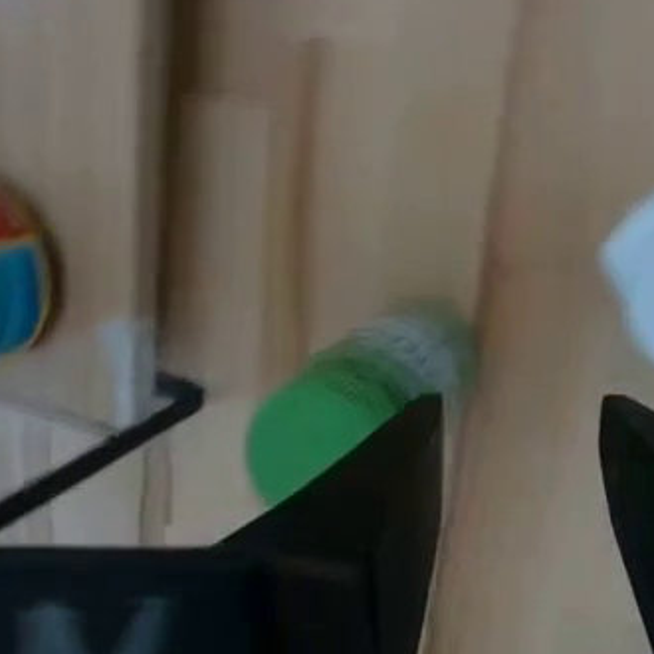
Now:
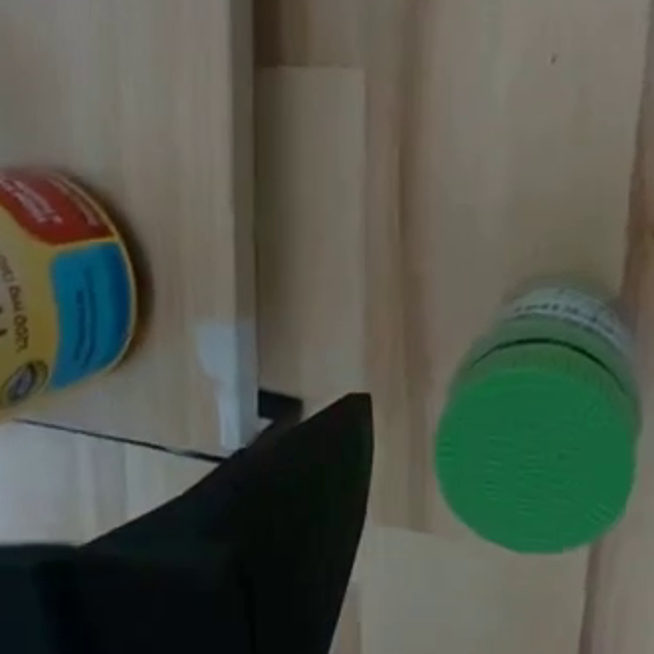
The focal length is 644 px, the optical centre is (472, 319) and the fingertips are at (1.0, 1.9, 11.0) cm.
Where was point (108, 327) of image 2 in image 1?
[18, 316]
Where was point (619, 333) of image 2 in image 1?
[433, 361]
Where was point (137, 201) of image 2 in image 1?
[56, 207]
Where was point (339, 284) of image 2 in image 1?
[240, 288]
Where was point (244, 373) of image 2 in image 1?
[141, 362]
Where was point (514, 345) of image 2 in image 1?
[324, 364]
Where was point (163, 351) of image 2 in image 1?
[73, 337]
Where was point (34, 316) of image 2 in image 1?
out of view
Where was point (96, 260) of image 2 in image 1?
[9, 260]
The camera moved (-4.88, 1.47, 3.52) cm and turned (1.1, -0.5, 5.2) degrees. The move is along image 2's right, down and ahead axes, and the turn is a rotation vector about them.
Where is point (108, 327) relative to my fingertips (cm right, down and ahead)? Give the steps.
Same point in image 1: (18, 316)
Lens distortion: small
Without the rotation = (18, 316) rotated by (-1.1, 0.5, -5.2) degrees = (28, 369)
Parallax in x = 28 − 108 = -80 px
Pixels from centre = 28 − 472 = -444 px
Depth = (focal length × move right − pixels from centre × move ahead) / parallax = (644 × (-4.88) − (-444) × 3.52) / (-80) = (-3142.72 − (-1562.88)) / (-80) = -1579.84 / (-80) = 19.7 cm
Right of the camera = (x − centre x) × depth / focal length = (108 − 472) × 19.7 / 644 = -11.1 cm
Down from the camera = (y − centre y) × depth / focal length = (327 − 319) × 19.7 / 644 = 0.2 cm
Offset = (right, down, depth) − fingertips = (-11.1, 0.2, 19.7) − (1.0, 1.9, 11.0) = (-12.1, -1.7, 8.7) cm
Is that point where the fingertips would close? no
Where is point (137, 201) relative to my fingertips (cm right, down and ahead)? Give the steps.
Same point in image 1: (56, 207)
Lens distortion: small
Without the rotation = (56, 207) rotated by (-1.1, 0.5, -5.2) degrees = (57, 258)
Parallax in x = 57 − 137 = -80 px
Pixels from centre = 57 − 472 = -415 px
Depth = (focal length × move right − pixels from centre × move ahead) / parallax = (644 × (-4.88) − (-415) × 3.52) / (-80) = (-3142.72 − (-1460.8)) / (-80) = -1681.92 / (-80) = 21.0 cm
Right of the camera = (x − centre x) × depth / focal length = (137 − 472) × 21.0 / 644 = -10.9 cm
Down from the camera = (y − centre y) × depth / focal length = (201 − 319) × 21.0 / 644 = -3.8 cm
Offset = (right, down, depth) − fingertips = (-10.9, -3.8, 21.0) − (1.0, 1.9, 11.0) = (-11.9, -5.7, 10.0) cm
Is that point where the fingertips would close? no
